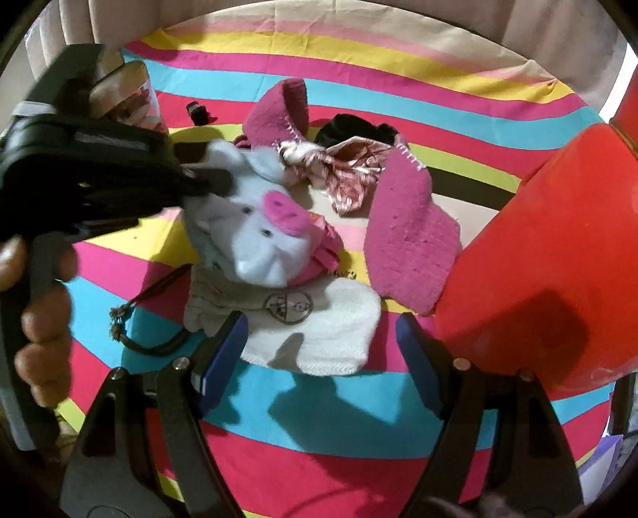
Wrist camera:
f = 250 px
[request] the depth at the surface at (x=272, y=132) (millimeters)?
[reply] Maybe 219 millimeters.
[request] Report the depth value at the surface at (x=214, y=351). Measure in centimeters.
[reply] 8.0 centimeters or so.
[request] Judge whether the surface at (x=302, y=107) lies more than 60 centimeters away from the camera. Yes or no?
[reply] no
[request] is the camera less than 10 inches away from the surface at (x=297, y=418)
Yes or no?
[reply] yes
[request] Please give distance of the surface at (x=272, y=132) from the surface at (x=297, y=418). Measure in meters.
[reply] It's about 0.241 meters.
